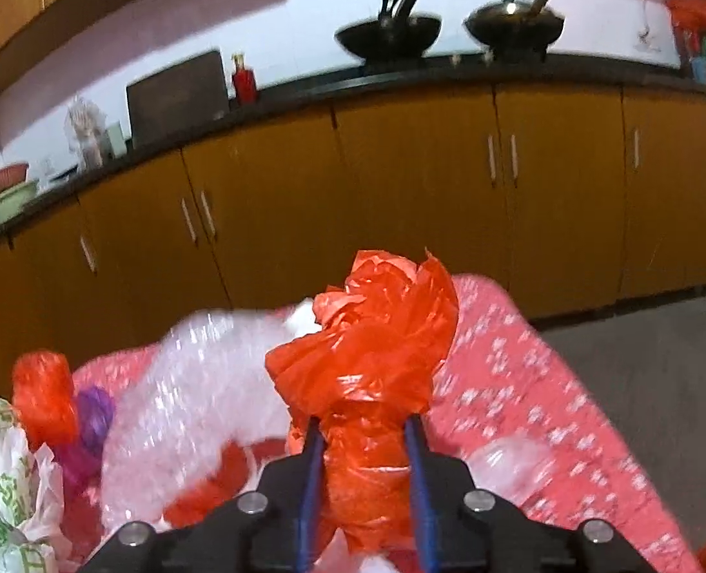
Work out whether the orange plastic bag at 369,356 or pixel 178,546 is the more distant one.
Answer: the orange plastic bag at 369,356
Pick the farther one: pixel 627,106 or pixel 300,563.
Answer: pixel 627,106
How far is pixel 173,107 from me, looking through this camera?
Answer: 1290 mm
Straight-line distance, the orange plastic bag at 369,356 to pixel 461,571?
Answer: 70 mm
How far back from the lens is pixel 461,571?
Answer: 57 mm
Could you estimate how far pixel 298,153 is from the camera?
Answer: 896 mm
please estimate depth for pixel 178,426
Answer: 164 mm
